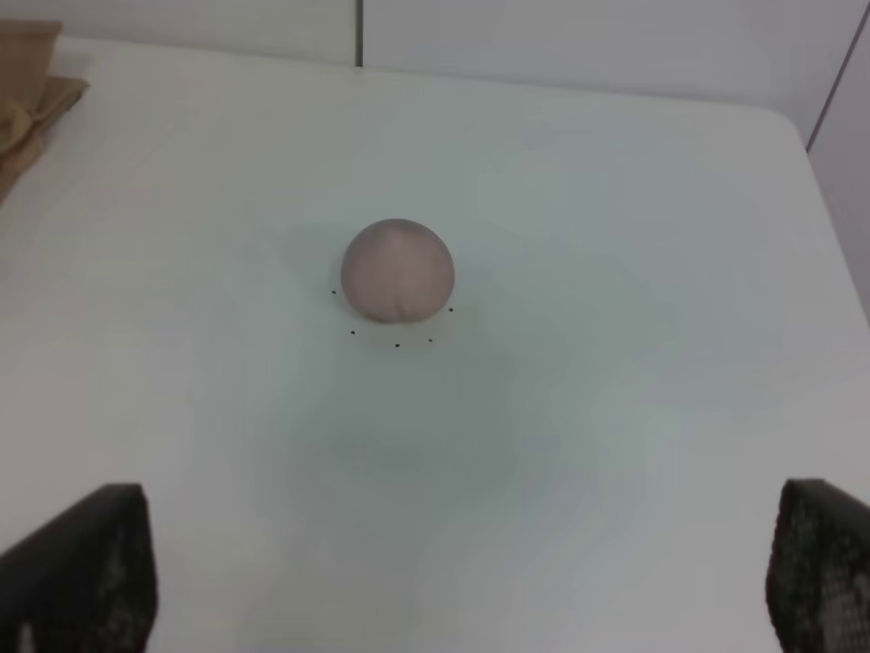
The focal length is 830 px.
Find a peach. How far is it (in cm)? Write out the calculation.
Location: (394, 272)
Opposite edges: (341, 271), (453, 271)
Size in the image = 453 − 341 = 112 px
Actual size ≈ 6.7 cm
Depth = focal length × actual size / size in the image = 830 × 6.7 / 112 = 49.7 cm
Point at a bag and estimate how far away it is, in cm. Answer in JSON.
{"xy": [26, 80], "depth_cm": 60.9}
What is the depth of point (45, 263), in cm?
53.1
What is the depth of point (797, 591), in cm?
11.2
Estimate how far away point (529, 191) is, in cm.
60.8
